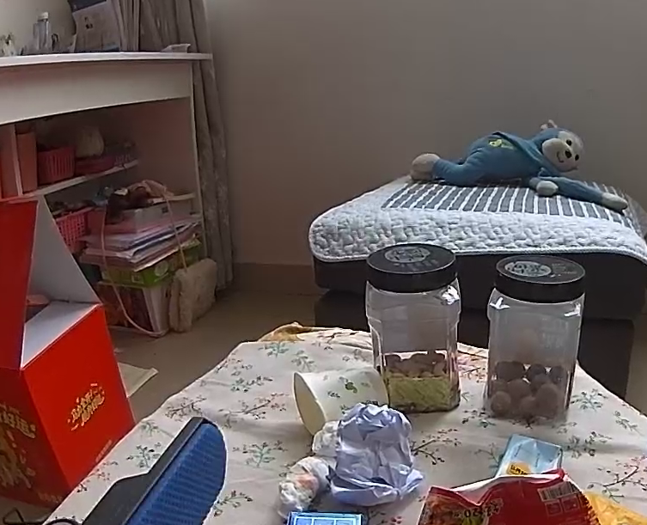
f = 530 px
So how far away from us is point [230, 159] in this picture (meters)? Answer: About 1.6 meters.
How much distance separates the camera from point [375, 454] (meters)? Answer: About 0.4 meters.
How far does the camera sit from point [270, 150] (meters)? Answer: About 1.6 meters.
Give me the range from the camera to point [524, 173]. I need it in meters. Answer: About 1.0 meters.
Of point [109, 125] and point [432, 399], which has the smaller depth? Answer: Point [432, 399].
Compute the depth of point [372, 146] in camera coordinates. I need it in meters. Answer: About 1.4 meters.
